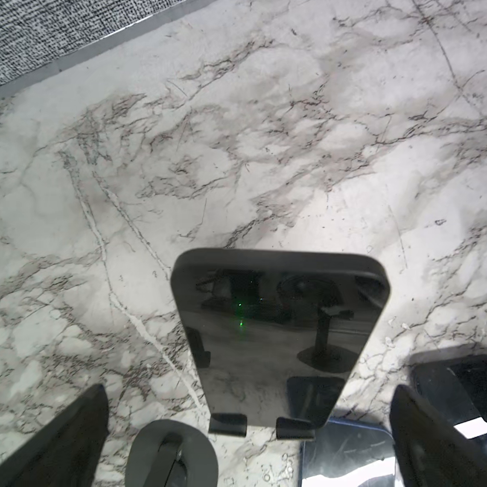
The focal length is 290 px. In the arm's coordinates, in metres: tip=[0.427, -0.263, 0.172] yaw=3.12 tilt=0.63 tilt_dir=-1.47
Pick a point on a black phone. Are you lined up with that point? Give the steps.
Black phone: pixel (277, 325)
Going straight down, the gripper lands at: (249, 372)
Error right in the picture ≈ 0.012 m
Error up in the picture ≈ 0.021 m
Picture right, in the arm's axes = (cos(yaw), sin(yaw)) = (cos(3.12), sin(3.12)) = (-1.000, 0.022)
Picture up, in the arm's axes = (-sin(yaw), cos(yaw)) = (-0.022, -1.000)
Move = error right × picture right + error up × picture up = 0.012 × (-1.000, 0.022) + 0.021 × (-0.022, -1.000) = (-0.012, -0.021) m
Target = tip + move = (0.427, -0.263) + (-0.012, -0.021) = (0.415, -0.284) m
Distance to move = √((-0.012)² + (-0.021)²) = 0.024 m
Lined up (within 0.02 m)? 0.024 ≥ 0.02, so no
